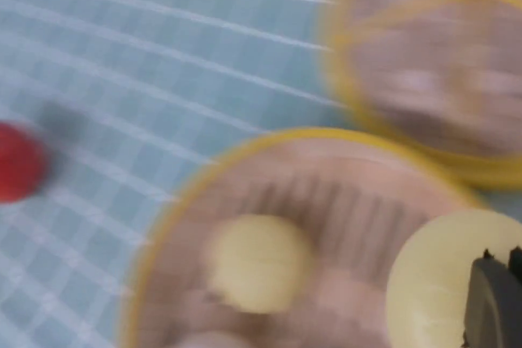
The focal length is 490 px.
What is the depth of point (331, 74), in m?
0.327
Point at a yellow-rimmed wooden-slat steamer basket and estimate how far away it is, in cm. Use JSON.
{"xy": [484, 64], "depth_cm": 28.7}
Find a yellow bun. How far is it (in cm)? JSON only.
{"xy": [261, 260], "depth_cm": 26.2}
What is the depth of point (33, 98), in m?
0.484
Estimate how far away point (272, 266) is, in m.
0.262
